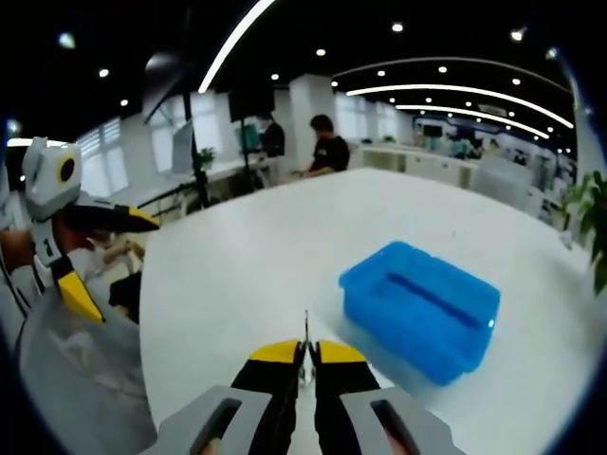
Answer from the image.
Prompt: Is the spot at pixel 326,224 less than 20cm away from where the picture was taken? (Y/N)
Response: N

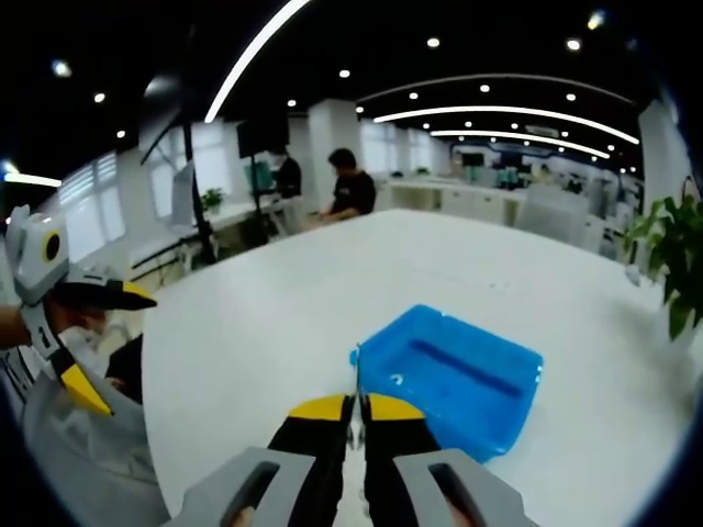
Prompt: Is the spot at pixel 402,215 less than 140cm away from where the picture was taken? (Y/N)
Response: Y

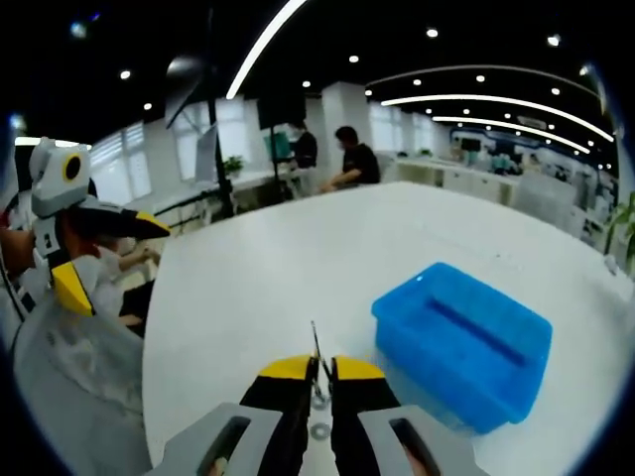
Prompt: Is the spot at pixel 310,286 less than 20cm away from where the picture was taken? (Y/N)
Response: N

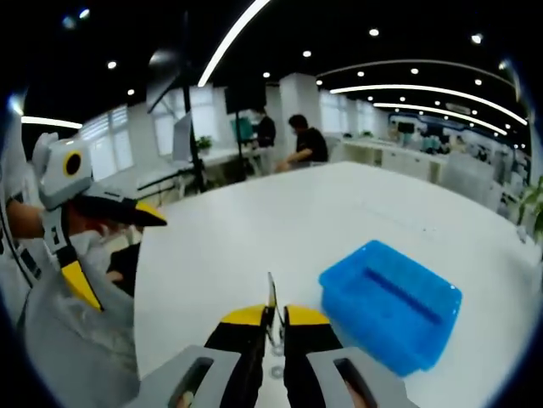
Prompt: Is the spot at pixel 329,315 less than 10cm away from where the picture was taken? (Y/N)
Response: N

